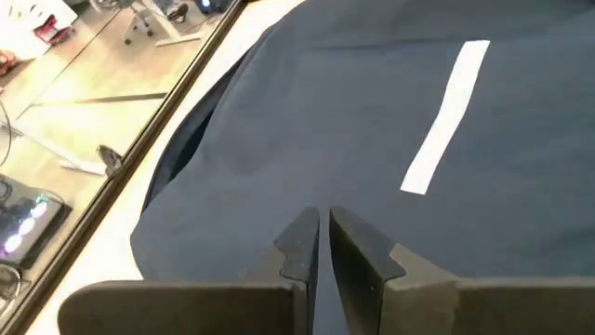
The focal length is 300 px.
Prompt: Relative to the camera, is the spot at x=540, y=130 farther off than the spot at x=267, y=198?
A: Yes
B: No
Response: B: No

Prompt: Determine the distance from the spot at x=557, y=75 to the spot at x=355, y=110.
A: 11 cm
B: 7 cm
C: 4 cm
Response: A: 11 cm

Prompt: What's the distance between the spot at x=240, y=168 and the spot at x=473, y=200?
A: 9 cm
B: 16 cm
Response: B: 16 cm

